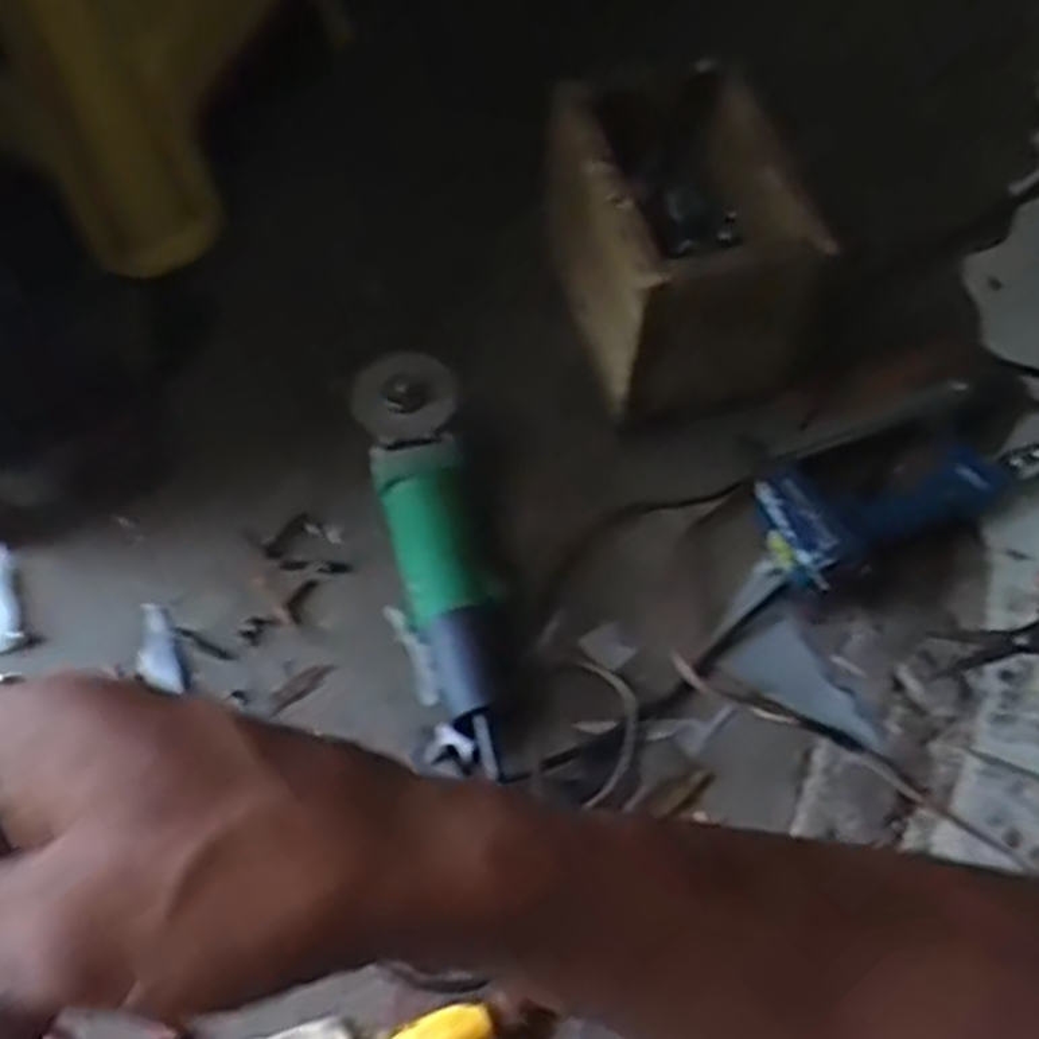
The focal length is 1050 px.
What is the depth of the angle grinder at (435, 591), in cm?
71.7
